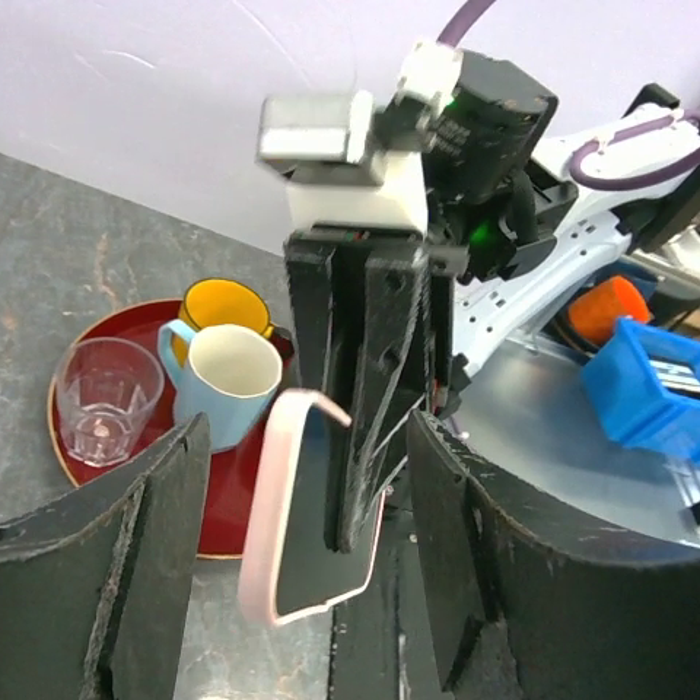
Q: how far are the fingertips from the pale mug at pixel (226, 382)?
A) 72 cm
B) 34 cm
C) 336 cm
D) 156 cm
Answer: B)
